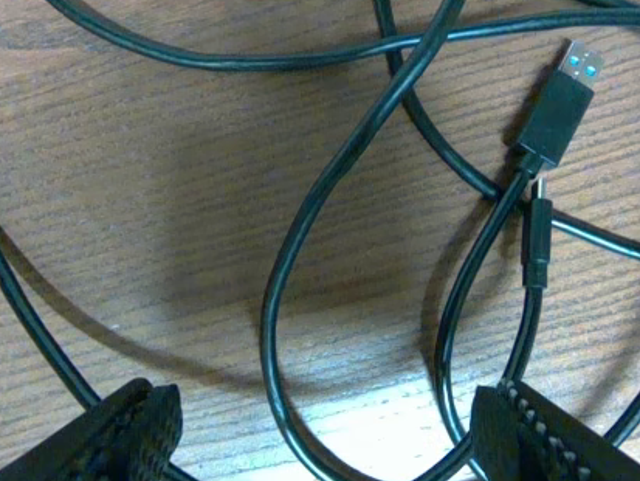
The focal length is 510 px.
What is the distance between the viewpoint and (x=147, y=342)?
154 millimetres

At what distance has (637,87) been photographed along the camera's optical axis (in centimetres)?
15.6

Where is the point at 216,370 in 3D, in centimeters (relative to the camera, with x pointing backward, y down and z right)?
(-15.4, 3.9, -3.1)

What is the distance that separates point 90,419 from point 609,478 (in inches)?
2.76

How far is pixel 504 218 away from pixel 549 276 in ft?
0.080

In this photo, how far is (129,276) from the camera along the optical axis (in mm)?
155

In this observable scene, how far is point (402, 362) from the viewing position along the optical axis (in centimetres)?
15.4

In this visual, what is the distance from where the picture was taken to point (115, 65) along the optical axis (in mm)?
157

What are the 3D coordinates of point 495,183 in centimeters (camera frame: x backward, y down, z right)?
(-15.3, -1.7, 5.4)

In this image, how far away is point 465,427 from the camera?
15.2 centimetres

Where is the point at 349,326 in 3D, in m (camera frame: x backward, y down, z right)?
(-0.154, 0.026, 0.009)

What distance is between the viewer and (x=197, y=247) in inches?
6.11

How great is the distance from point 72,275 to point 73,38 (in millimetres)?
74

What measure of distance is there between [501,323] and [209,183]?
99mm

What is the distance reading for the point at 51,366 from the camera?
5.95 inches

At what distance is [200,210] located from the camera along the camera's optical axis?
0.156 m

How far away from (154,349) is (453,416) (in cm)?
9.2

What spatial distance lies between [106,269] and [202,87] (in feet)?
0.208
